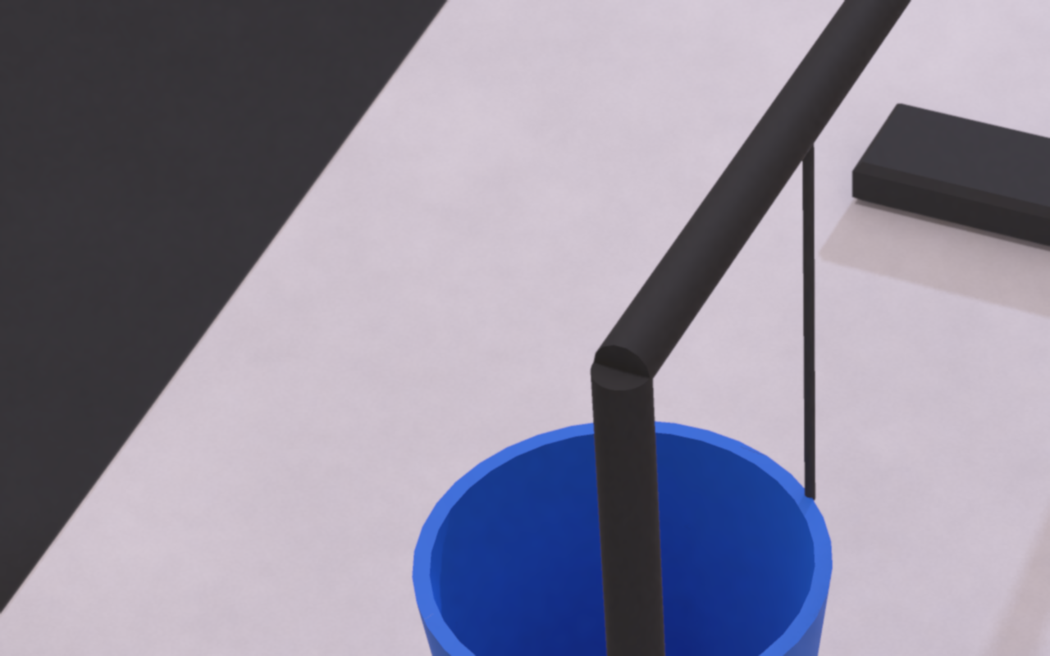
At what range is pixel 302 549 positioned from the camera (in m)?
0.765

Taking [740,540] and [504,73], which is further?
[504,73]

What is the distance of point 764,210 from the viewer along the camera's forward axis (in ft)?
1.712

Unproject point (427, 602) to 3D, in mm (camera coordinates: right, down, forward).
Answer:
(-16, 46, 581)

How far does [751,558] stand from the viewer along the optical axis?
2.013 feet

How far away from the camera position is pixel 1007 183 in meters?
0.833

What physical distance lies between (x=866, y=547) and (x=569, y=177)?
0.499 ft

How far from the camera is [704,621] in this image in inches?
24.78

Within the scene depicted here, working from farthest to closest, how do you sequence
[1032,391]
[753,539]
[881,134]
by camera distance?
[881,134]
[1032,391]
[753,539]

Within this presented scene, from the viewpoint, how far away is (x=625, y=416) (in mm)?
495

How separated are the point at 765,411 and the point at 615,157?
0.342 feet

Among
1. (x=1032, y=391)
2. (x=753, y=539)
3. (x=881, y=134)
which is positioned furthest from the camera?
(x=881, y=134)

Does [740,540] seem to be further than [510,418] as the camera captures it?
No

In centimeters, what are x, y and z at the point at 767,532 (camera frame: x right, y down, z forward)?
(4.3, 3.6, 60.7)

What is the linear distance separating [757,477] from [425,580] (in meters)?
0.063

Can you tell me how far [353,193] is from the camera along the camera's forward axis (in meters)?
0.864

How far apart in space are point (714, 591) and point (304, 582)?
0.157m

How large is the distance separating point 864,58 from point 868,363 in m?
0.261

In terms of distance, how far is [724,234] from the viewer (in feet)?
1.681

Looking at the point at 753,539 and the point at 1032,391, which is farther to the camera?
the point at 1032,391

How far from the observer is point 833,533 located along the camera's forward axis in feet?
2.493

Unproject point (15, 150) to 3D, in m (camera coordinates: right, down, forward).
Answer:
(-0.307, -0.107, 2.083)

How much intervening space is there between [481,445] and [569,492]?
0.173m
